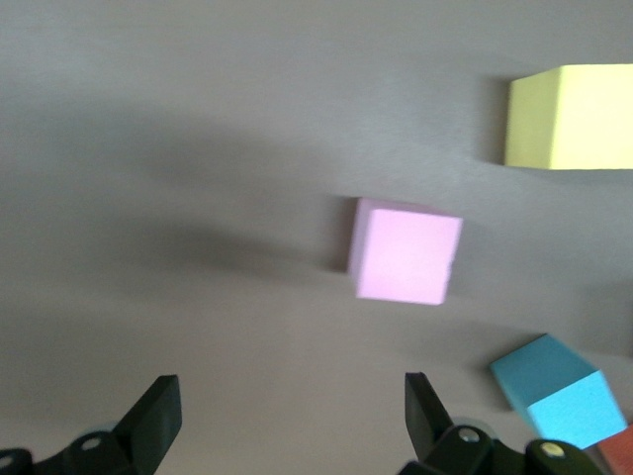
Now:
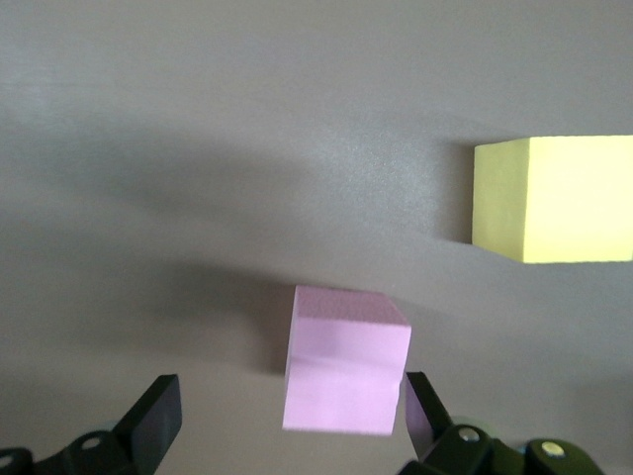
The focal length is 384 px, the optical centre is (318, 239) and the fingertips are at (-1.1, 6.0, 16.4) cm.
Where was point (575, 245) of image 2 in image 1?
[593, 155]
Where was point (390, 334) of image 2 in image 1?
[444, 224]
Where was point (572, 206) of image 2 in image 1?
[593, 123]
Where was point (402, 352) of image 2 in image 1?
[452, 239]
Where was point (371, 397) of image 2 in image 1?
[427, 274]
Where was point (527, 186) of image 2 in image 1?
[558, 106]
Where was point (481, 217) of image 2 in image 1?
[515, 139]
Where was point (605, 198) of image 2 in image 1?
[622, 116]
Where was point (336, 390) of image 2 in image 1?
[401, 268]
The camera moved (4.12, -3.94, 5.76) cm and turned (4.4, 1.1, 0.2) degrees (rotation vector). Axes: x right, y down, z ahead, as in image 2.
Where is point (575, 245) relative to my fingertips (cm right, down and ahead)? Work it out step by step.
Same point in image 1: (593, 155)
Lens distortion: small
With the camera's turn undone = (593, 155) rotated by (-4.4, -1.1, -0.2) degrees = (578, 185)
Disparity in y = 185 - 245 = -60 px
Pixels from centre = 185 - 239 = -54 px
Depth = (focal length * move down - pixels from centre * move ahead) / disparity = (384 * (-3.94) - (-54) * 5.76) / (-60) = (-1512.96 - (-311.04)) / (-60) = -1201.92 / (-60) = 20.0 cm
Right of the camera = (x - centre x) * depth / focal length = (575 - 318) * 20.0 / 384 = 13.4 cm
Down from the camera = (y - centre y) * depth / focal length = (245 - 239) * 20.0 / 384 = 0.3 cm
Offset = (right, down, depth) - fingertips = (13.4, 0.3, 20.0) - (-1.1, 6.0, 16.4) = (14.5, -5.7, 3.6) cm
Between the fingers? no
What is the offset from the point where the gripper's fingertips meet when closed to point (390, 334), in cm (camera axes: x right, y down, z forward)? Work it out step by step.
Same point in image 1: (444, 224)
Lens distortion: small
With the camera's turn undone = (444, 224) rotated by (-4.4, -1.1, -0.2) degrees = (436, 253)
Disparity in y = 253 - 334 = -81 px
Pixels from centre = 253 - 239 = 14 px
Depth = (focal length * move down - pixels from centre * move ahead) / disparity = (384 * (-3.94) - 14 * 5.76) / (-81) = (-1512.96 - 80.64) / (-81) = -1593.6 / (-81) = 19.7 cm
Right of the camera = (x - centre x) * depth / focal length = (390 - 318) * 19.7 / 384 = 3.7 cm
Down from the camera = (y - centre y) * depth / focal length = (334 - 239) * 19.7 / 384 = 4.9 cm
Offset = (right, down, depth) - fingertips = (3.7, 4.9, 19.7) - (-1.1, 6.0, 16.4) = (4.8, -1.1, 3.3) cm
Between the fingers? no
